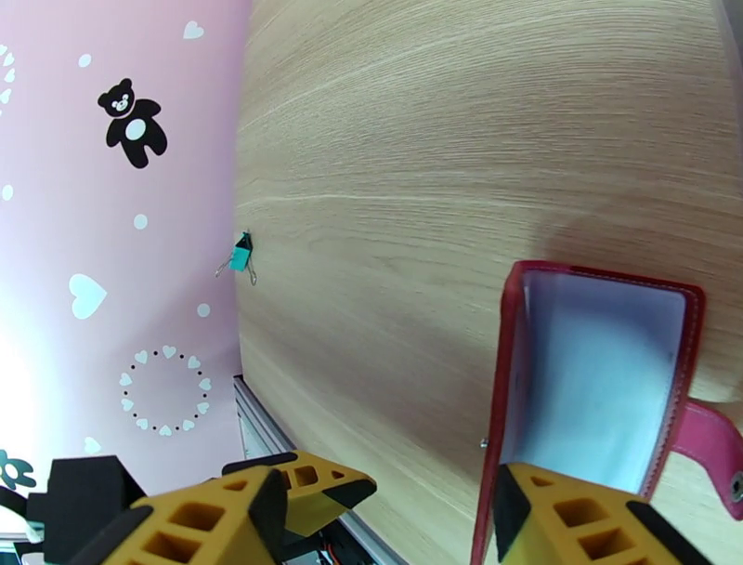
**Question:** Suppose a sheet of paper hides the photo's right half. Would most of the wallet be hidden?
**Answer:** yes

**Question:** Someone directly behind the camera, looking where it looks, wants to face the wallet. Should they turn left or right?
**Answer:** right

